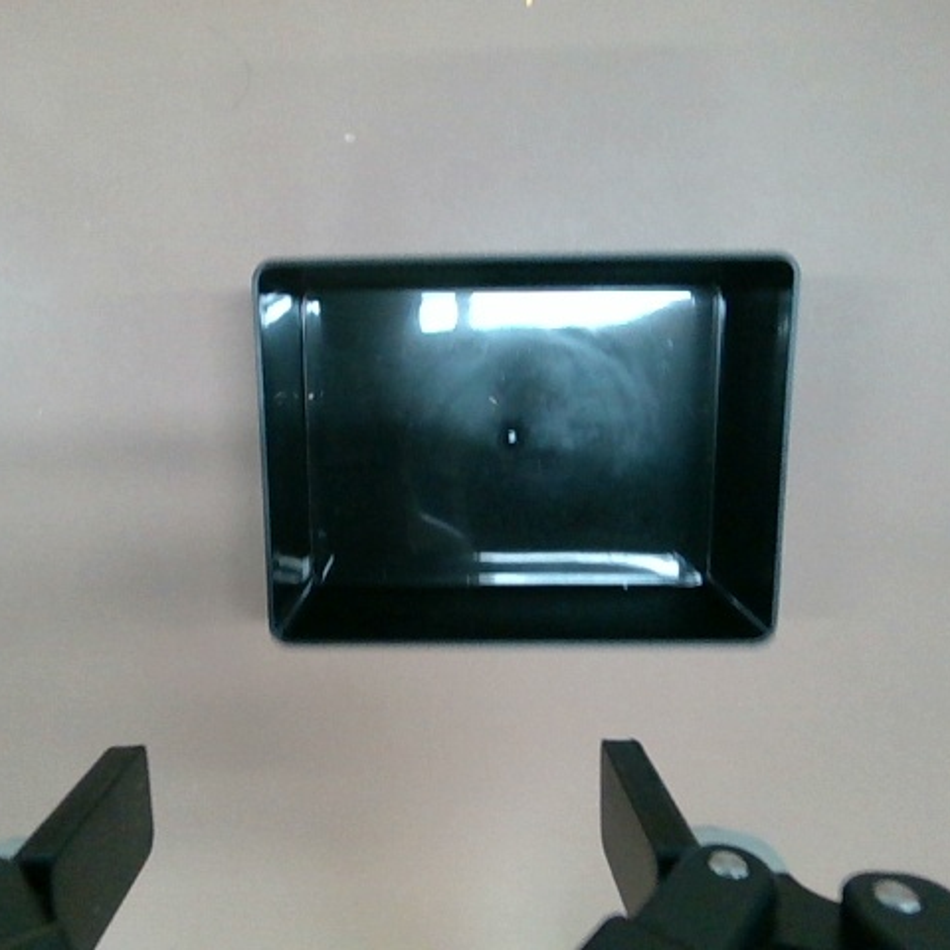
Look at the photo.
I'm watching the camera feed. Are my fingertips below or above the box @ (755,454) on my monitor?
below
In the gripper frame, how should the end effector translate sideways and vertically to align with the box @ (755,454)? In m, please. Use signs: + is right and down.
0.230, -0.036
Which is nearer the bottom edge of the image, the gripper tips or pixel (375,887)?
pixel (375,887)
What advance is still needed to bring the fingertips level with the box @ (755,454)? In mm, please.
342
